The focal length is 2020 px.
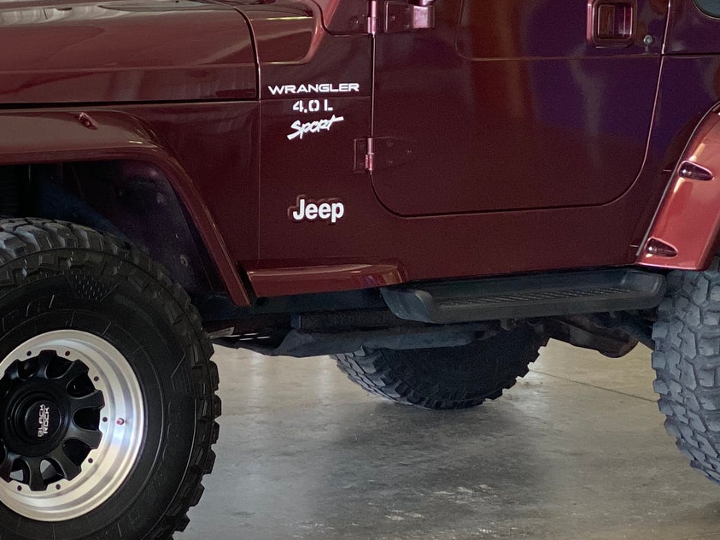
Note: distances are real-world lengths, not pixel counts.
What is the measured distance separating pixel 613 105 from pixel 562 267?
45 cm

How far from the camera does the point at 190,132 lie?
4.77 metres

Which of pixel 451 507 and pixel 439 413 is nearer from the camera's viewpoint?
pixel 451 507

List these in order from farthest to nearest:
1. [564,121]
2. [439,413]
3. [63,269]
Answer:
[439,413]
[564,121]
[63,269]

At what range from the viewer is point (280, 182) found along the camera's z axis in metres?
4.92

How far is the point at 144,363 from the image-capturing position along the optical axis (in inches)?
183

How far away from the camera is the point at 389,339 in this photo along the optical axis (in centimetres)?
550

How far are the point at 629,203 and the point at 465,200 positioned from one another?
1.77 feet

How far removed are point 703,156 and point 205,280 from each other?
4.71 ft

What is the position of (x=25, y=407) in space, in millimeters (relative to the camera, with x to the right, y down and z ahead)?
(-765, 315, 4597)

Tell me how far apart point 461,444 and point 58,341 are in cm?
226

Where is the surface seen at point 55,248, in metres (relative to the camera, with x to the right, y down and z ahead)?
(-0.68, -0.05, 4.50)

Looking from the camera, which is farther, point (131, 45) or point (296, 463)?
point (296, 463)

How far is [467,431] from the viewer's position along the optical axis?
673cm

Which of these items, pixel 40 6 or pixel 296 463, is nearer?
pixel 40 6

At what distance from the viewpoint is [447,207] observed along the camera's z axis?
518cm

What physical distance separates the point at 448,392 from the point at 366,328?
1568mm

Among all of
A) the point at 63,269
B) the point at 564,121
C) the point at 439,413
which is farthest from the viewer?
the point at 439,413

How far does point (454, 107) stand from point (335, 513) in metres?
1.25

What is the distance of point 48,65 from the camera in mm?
4567

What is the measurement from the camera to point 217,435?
4.91 m

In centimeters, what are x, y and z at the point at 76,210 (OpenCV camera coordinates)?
(-69, -15, 492)

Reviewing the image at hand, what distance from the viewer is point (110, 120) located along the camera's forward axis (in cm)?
460
